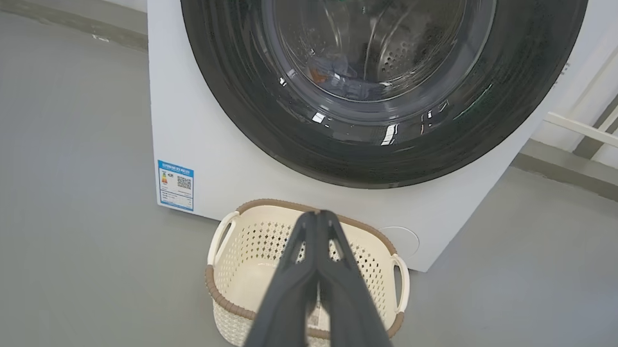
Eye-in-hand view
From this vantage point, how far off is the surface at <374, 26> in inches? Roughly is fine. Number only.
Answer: 16
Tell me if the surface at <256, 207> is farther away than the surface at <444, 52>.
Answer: yes
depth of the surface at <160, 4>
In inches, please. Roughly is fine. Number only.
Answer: 16
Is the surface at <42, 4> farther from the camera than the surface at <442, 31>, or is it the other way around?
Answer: surface at <42, 4>
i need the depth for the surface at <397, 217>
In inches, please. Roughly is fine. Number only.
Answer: 22
